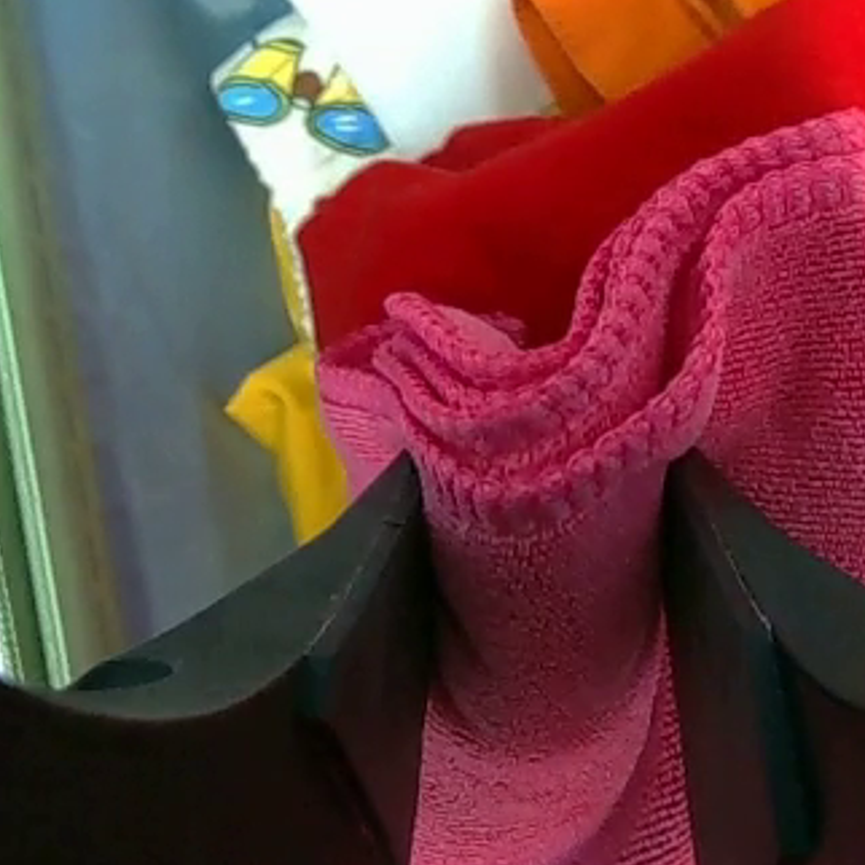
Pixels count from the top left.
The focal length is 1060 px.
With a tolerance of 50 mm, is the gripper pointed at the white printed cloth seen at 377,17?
yep
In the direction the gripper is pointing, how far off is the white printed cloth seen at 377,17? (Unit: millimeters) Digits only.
113
